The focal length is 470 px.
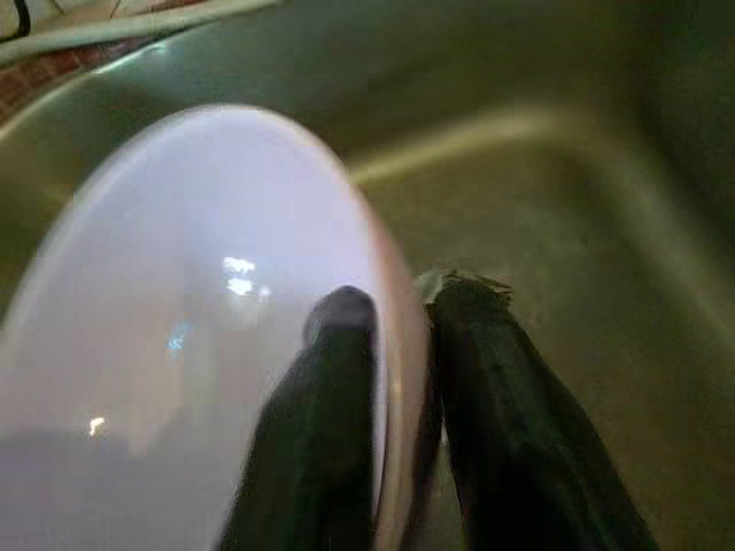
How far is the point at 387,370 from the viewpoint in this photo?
0.068 m

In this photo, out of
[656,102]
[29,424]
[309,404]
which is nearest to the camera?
[309,404]

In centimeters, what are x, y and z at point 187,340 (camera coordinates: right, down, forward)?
(-6.1, 2.4, 15.5)

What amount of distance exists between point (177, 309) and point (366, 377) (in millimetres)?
110

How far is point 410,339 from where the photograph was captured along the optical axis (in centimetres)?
7.3

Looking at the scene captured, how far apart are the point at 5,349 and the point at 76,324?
0.020 meters

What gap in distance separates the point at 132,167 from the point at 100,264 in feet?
0.116

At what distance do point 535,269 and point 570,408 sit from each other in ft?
0.767

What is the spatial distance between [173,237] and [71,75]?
0.200m

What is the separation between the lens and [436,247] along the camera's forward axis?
0.313m

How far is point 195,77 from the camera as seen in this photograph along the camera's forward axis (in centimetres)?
27.7

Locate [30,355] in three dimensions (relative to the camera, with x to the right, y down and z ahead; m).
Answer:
(-0.107, 0.027, 0.145)

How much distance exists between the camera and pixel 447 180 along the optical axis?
0.334 m

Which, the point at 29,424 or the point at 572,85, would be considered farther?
the point at 572,85

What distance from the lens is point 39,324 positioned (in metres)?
0.146

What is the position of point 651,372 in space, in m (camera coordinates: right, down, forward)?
(0.144, 0.052, 0.233)

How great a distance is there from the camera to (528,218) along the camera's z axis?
0.993 ft

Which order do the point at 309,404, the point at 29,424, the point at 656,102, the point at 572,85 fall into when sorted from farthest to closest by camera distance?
1. the point at 572,85
2. the point at 656,102
3. the point at 29,424
4. the point at 309,404

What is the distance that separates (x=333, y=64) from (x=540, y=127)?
143 millimetres

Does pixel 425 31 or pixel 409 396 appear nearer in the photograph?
pixel 409 396

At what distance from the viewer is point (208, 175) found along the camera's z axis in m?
0.134

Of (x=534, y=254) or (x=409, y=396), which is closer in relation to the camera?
(x=409, y=396)

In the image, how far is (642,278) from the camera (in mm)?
254
